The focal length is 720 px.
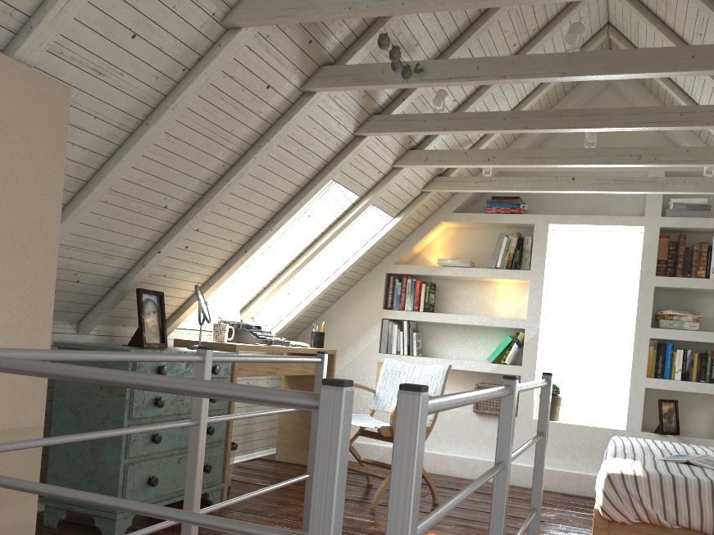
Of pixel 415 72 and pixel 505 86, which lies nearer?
pixel 415 72

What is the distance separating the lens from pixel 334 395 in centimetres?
84

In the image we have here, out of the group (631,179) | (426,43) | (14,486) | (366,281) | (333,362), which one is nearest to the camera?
(14,486)

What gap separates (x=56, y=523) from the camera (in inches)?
113

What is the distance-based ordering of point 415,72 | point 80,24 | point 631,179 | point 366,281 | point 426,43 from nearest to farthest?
point 80,24 < point 415,72 < point 426,43 < point 631,179 < point 366,281

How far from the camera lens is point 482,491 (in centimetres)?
439

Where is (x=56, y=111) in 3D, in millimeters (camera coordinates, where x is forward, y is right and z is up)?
(2150, -864, 443)

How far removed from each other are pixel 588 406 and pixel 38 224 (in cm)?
396

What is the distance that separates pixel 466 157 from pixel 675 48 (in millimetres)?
1550

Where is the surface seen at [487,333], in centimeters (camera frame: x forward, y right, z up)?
(516, 94, -48)

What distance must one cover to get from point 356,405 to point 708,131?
9.54 ft

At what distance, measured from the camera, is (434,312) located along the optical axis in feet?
17.4

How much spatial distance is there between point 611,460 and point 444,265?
228 cm

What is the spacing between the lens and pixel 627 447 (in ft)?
11.5

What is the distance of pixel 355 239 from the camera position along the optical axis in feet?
16.0

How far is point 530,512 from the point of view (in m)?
2.20

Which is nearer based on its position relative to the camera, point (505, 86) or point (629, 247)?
point (505, 86)

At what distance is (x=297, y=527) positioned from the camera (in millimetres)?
3198

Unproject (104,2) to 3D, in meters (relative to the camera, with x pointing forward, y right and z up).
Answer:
(2.14, -0.71, 0.74)

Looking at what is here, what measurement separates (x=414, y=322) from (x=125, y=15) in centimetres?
347

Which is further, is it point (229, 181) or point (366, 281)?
point (366, 281)

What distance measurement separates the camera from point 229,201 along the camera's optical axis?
133 inches

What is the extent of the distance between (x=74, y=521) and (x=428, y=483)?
1839 millimetres
